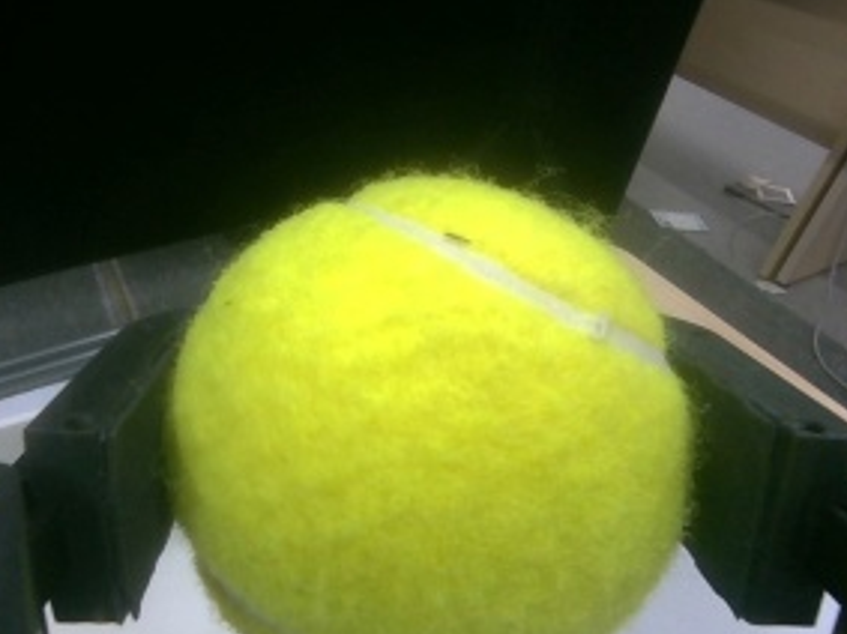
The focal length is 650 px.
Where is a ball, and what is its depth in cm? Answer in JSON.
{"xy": [432, 426], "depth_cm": 6.7}
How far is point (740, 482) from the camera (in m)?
0.074
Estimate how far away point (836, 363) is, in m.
1.354
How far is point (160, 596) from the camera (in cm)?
25.1
